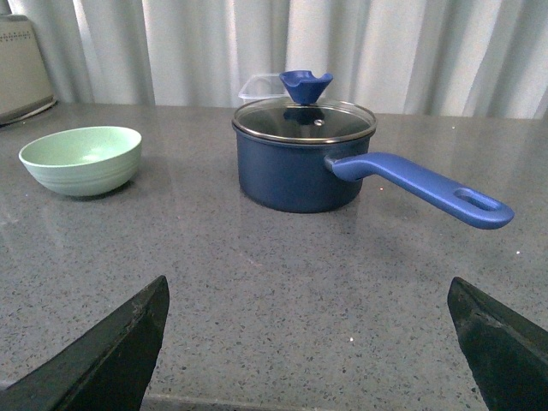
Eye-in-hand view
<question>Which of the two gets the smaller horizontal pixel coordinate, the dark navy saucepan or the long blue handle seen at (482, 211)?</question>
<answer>the dark navy saucepan</answer>
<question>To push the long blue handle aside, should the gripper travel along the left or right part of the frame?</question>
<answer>right</answer>
